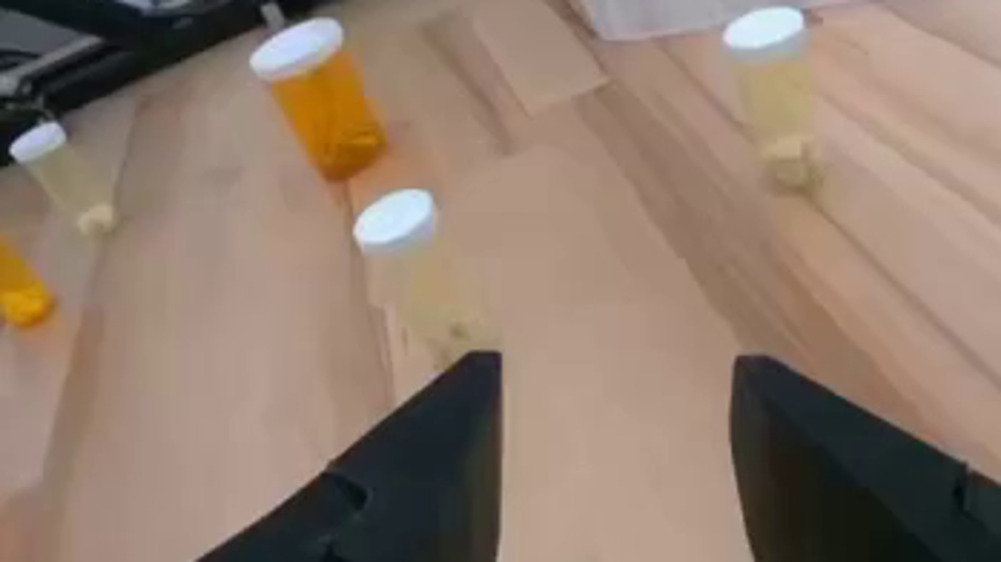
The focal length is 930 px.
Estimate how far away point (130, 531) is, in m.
0.307
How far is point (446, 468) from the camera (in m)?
0.074
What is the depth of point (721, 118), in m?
0.384
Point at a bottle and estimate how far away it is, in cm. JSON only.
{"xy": [767, 35], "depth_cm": 30.0}
